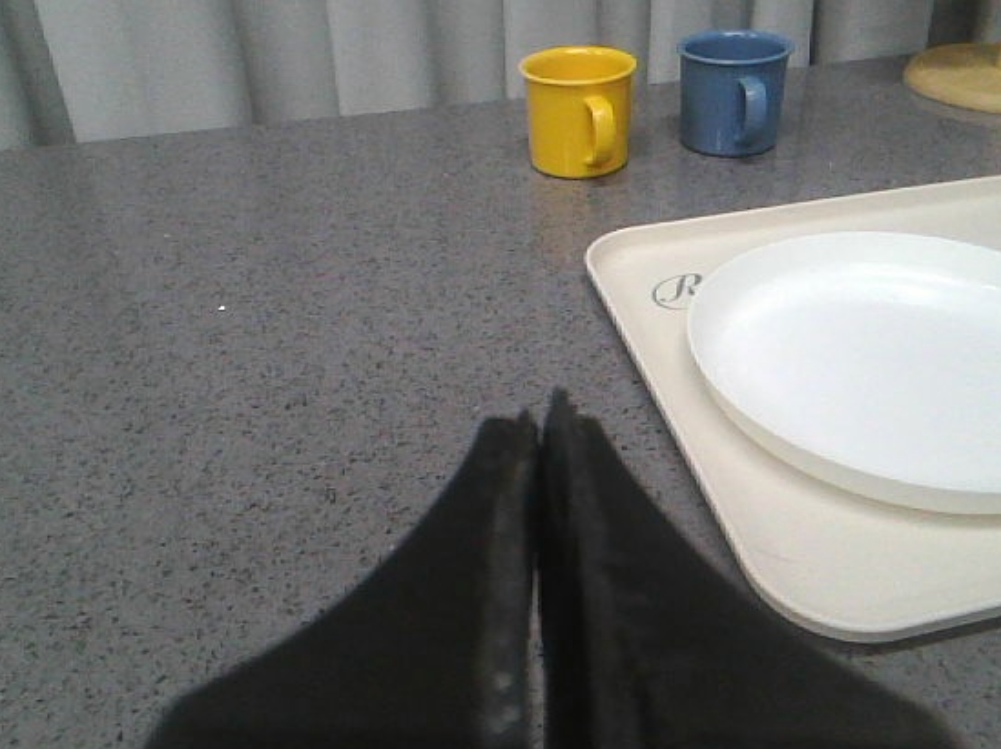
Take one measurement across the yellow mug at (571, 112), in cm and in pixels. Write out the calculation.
Physical size ≈ 6.7 cm
Edges: (527, 112), (629, 112)
Size in pixels = 629 - 527 = 102 px
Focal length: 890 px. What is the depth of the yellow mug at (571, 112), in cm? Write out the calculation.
Distance from the camera = focal length · physical size / size in pixels = 890 · 6.7 / 102 = 58.5 cm
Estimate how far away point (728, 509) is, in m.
0.31
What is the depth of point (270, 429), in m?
0.37
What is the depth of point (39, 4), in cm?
63.4
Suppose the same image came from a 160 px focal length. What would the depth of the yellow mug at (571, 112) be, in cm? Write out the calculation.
Distance from the camera = focal length · physical size / size in pixels = 160 · 6.7 / 102 = 10.5 cm
